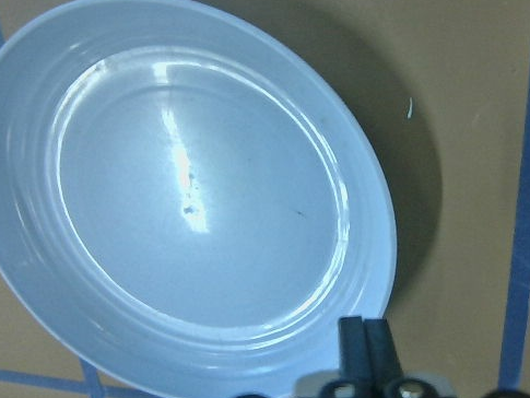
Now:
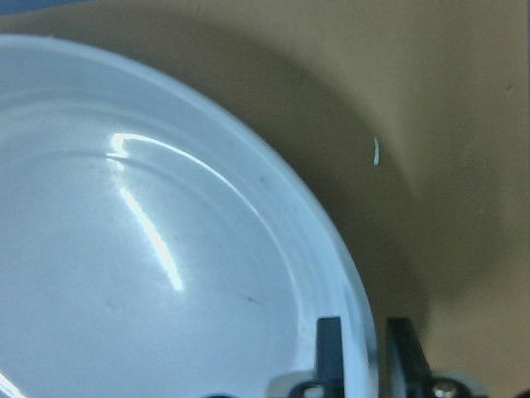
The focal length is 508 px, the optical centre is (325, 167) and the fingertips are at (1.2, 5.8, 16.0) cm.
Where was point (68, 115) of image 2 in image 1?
[178, 57]
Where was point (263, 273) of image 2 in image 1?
[313, 195]
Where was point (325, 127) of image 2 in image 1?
[374, 85]
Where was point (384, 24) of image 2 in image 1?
[427, 13]
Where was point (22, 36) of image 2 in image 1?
out of view
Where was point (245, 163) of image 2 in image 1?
[312, 106]
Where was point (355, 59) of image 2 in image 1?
[403, 37]
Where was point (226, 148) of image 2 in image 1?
[300, 92]
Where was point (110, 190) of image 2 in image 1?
[203, 118]
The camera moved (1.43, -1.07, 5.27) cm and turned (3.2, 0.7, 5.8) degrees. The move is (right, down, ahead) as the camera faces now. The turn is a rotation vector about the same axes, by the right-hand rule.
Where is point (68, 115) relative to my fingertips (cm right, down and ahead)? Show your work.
Match in image 1: (178, 57)
Lens distortion: small
Without the rotation = (178, 57) rotated by (-3.2, -0.7, -5.8) degrees = (164, 102)
Disparity in x = 164 − 68 = 96 px
Pixels from centre = 164 − 325 = -161 px
Depth = (focal length × move right − pixels from centre × move ahead) ÷ disparity = (508 × 1.43 − (-161) × 5.27) ÷ 96 = (726.44 − (-848.47)) ÷ 96 = 1574.91 ÷ 96 = 16.4 cm
Right of the camera = (x − centre x) × depth ÷ focal length = (68 − 325) × 16.4 ÷ 508 = -8.3 cm
Down from the camera = (y − centre y) × depth ÷ focal length = (115 − 167) × 16.4 ÷ 508 = -1.7 cm
Offset = (right, down, depth) − fingertips = (-8.3, -1.7, 16.4) − (1.2, 5.8, 16.0) = (-9.5, -7.5, 0.4) cm
Is that point where the fingertips would close? no
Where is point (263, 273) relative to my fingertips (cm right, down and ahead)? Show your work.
Match in image 1: (313, 195)
Lens distortion: small
Without the rotation = (313, 195) rotated by (-3.2, -0.7, -5.8) degrees = (311, 225)
Disparity in x = 311 − 263 = 48 px
Pixels from centre = 311 − 325 = -14 px
Depth = (focal length × move right − pixels from centre × move ahead) ÷ disparity = (508 × 1.43 − (-14) × 5.27) ÷ 48 = (726.44 − (-73.78)) ÷ 48 = 800.22 ÷ 48 = 16.7 cm
Right of the camera = (x − centre x) × depth ÷ focal length = (263 − 325) × 16.7 ÷ 508 = -2.0 cm
Down from the camera = (y − centre y) × depth ÷ focal length = (273 − 167) × 16.7 ÷ 508 = 3.5 cm
Offset = (right, down, depth) − fingertips = (-2.0, 3.5, 16.7) − (1.2, 5.8, 16.0) = (-3.2, -2.3, 0.7) cm
Is that point where the fingertips would close? no
